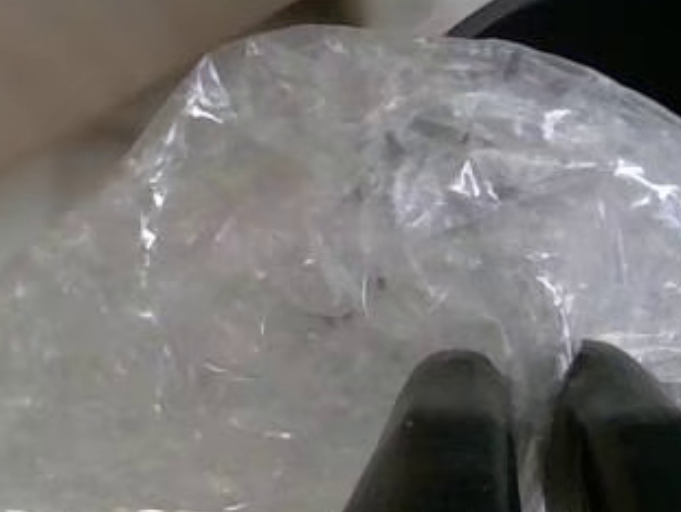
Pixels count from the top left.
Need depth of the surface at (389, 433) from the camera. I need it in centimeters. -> The camera is 7.4 centimeters from the surface at (389, 433).
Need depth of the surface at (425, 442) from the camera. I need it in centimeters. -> The camera is 7.0 centimeters from the surface at (425, 442).
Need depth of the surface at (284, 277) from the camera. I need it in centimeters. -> The camera is 12.5 centimeters from the surface at (284, 277).
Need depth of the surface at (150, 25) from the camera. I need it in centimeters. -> The camera is 50.5 centimeters from the surface at (150, 25).
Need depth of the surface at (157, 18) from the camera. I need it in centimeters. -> The camera is 50.1 centimeters from the surface at (157, 18).
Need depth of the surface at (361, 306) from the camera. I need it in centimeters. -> The camera is 11.7 centimeters from the surface at (361, 306).
